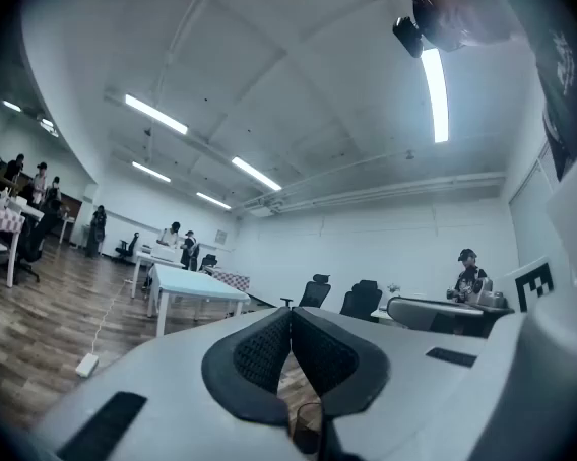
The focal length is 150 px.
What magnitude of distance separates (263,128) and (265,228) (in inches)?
132.03

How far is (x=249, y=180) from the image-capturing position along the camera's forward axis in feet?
13.66

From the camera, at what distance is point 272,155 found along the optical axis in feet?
11.71

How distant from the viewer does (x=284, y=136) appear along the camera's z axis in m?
3.00

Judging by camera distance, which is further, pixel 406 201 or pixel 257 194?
pixel 257 194

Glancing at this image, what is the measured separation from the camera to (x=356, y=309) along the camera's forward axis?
182.7 cm

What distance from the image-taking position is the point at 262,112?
2.49 meters

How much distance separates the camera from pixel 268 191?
15.031 feet

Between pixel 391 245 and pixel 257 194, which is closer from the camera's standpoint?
pixel 391 245

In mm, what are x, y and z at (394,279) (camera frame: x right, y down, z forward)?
(1888, 878, 2336)

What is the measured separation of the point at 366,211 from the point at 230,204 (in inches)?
182.86

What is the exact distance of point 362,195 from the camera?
2824mm

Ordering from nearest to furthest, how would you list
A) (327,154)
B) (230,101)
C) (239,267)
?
(230,101) < (327,154) < (239,267)

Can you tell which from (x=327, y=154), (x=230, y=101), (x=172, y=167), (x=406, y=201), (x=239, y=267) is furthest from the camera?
(x=239, y=267)

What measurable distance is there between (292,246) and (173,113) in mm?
4430

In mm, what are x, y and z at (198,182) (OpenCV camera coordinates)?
(-2987, -1609, 4571)

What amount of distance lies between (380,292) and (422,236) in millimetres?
1276

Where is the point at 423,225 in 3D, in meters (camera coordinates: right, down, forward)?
(2.454, -0.088, 2.264)

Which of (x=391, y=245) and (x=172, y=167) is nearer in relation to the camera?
(x=391, y=245)

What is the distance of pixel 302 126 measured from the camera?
271.7 centimetres

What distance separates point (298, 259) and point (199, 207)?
14.305ft

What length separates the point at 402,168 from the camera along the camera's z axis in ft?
8.88

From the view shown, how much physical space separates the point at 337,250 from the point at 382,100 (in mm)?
3034
